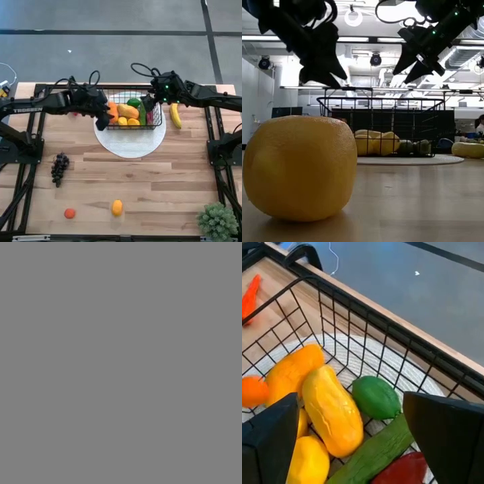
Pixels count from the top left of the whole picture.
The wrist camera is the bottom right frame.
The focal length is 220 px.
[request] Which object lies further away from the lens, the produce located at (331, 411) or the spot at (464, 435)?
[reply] Farther: the produce located at (331, 411)
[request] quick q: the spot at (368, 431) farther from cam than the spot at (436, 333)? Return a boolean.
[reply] false
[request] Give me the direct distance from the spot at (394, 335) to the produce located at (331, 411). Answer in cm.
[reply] I'd say 17.4 centimetres.
